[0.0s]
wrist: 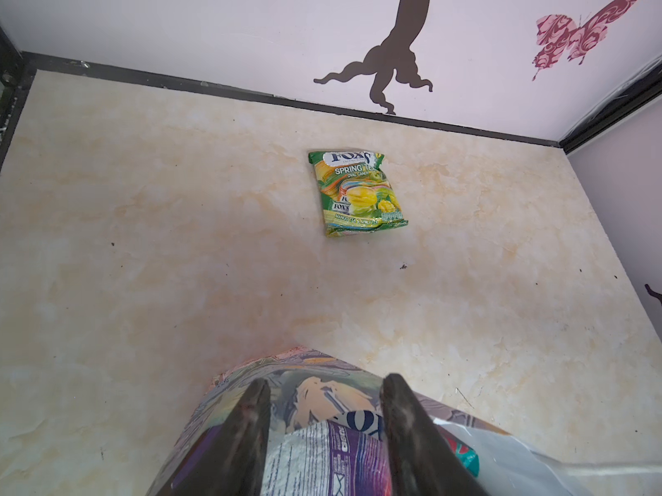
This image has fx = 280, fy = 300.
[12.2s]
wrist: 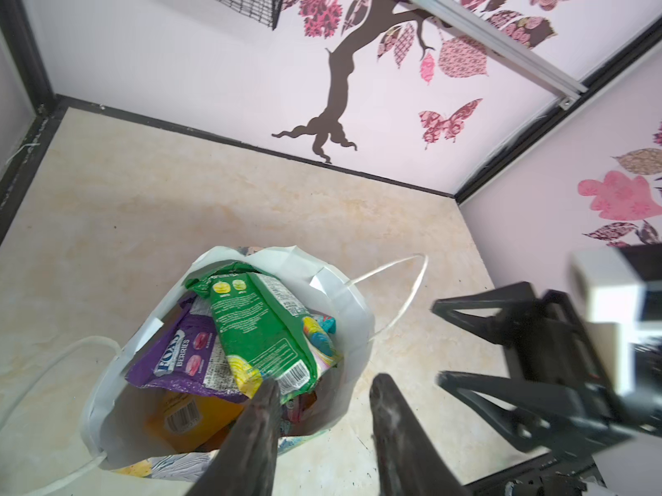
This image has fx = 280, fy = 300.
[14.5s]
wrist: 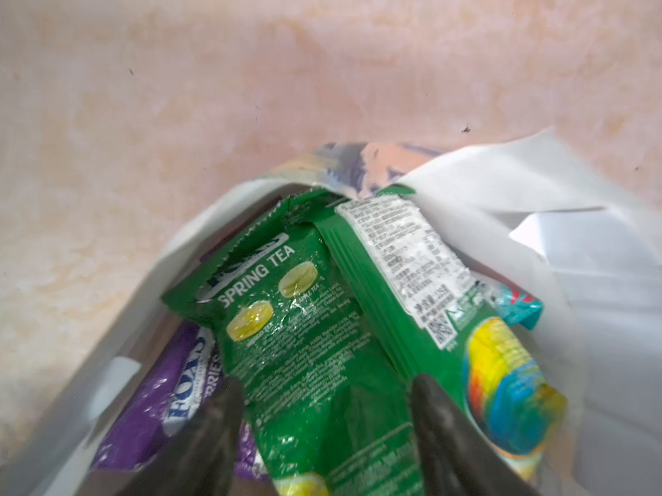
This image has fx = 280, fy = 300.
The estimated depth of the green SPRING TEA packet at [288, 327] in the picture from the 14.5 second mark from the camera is 12 centimeters.
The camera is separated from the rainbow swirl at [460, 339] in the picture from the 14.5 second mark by 12 centimeters.
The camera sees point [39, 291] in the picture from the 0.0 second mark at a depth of 30 centimeters.
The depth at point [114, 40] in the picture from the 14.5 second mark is 29 centimeters.
